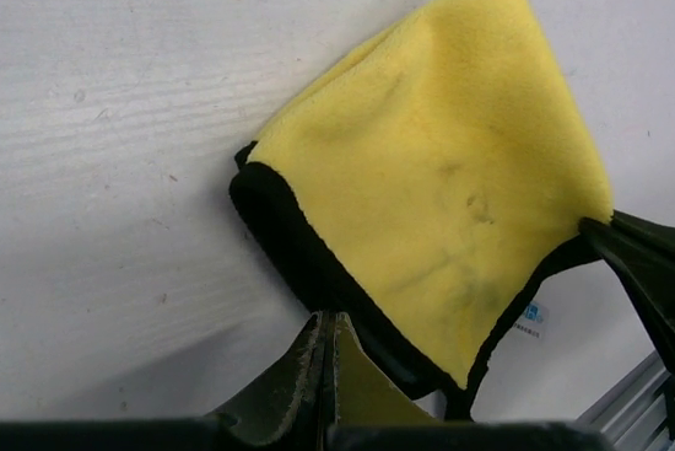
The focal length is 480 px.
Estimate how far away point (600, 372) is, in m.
0.321
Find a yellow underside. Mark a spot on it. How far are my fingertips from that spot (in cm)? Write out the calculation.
Where the fingertips would meet: at (331, 318), depth ≈ 14.8 cm
Yellow underside: at (438, 160), depth ≈ 21.2 cm
Forward = object depth − fingertip depth = 21.2 − 14.8 = 6.4 cm
Right of the fingertips ≈ 4.4 cm
Down from the fingertips ≈ -5.9 cm
Total distance = √(forward² + right² + down²) = √(6.4² + 4.4² + (-5.9)²) = 9.8 cm
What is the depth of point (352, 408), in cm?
7.8
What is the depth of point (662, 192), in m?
0.360
